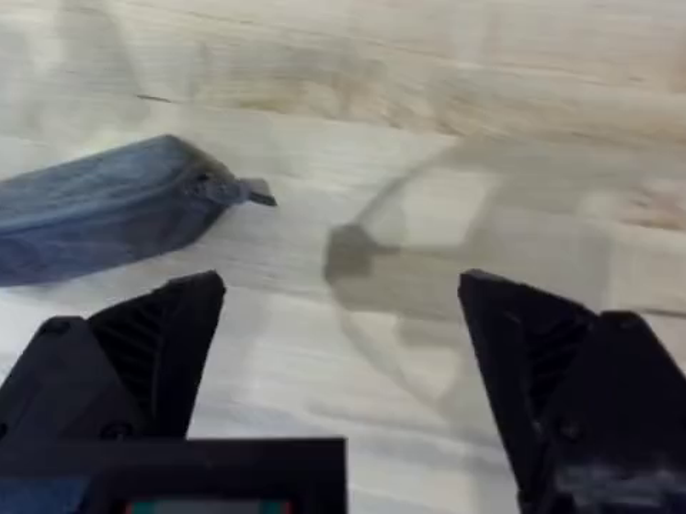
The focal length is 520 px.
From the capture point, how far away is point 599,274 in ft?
1.201

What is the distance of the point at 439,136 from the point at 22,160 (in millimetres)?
334

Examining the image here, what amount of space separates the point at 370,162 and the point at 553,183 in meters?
0.128

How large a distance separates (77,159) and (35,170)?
34mm

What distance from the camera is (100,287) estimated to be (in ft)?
1.395

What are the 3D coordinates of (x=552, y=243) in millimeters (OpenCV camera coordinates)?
(147, -10, 368)

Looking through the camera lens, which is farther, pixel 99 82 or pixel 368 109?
pixel 99 82

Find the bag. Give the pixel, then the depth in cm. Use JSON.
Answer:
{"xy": [62, 222], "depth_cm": 32.4}

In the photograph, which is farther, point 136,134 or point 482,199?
point 136,134

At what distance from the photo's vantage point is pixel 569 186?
1.187ft

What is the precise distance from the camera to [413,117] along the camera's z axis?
1.219ft

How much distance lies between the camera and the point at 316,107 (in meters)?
0.381

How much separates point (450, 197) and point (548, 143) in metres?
0.075

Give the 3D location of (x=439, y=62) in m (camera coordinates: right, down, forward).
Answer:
(0.067, -0.137, 0.364)

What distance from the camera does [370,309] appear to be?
0.393 metres

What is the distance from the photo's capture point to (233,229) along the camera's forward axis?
1.319ft

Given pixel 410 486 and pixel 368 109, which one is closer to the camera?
pixel 368 109

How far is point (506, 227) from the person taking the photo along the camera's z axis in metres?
0.371
